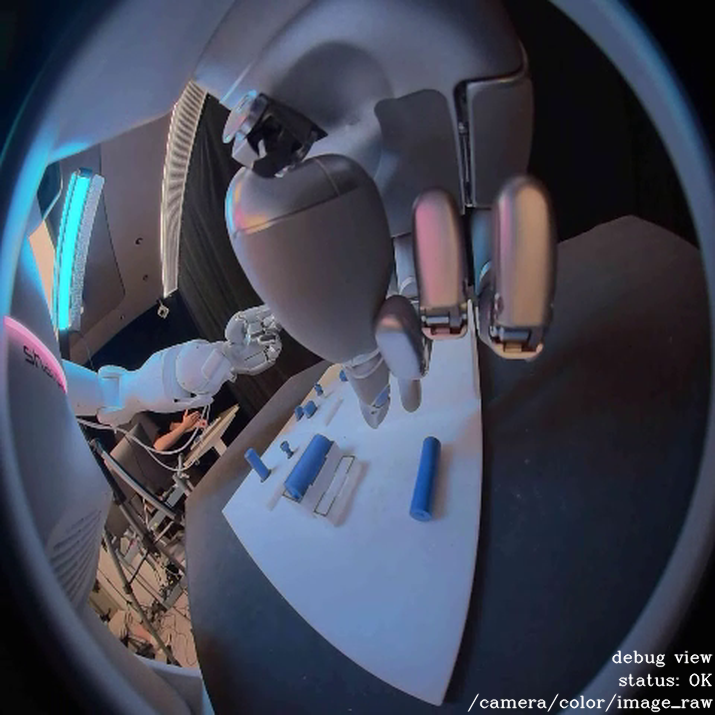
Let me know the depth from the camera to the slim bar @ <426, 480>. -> Depth: 11.8 centimetres.
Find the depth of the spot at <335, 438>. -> Approximately 25.1 centimetres.
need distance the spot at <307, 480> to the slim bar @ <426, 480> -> Best guess: 11.4 centimetres.
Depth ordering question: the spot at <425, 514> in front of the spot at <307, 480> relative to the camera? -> Yes.
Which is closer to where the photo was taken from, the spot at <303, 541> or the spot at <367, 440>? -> The spot at <303, 541>, I think.
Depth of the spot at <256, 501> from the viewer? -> That's 23.7 centimetres.
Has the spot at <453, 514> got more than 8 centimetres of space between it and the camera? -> Yes.
